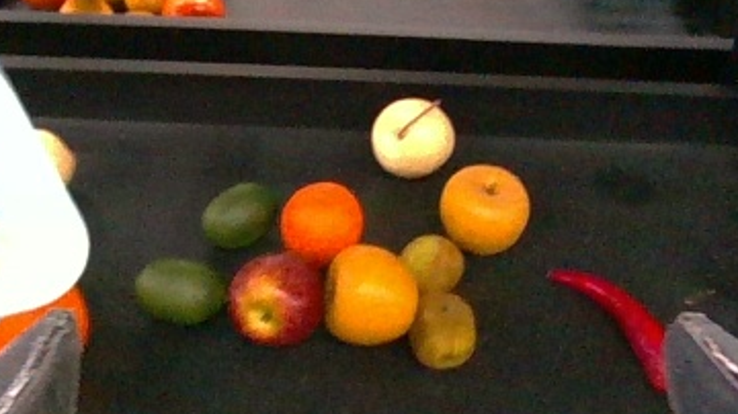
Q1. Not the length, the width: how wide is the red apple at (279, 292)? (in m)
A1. Just about 0.078 metres.

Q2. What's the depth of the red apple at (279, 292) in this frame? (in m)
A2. It's 0.667 metres away.

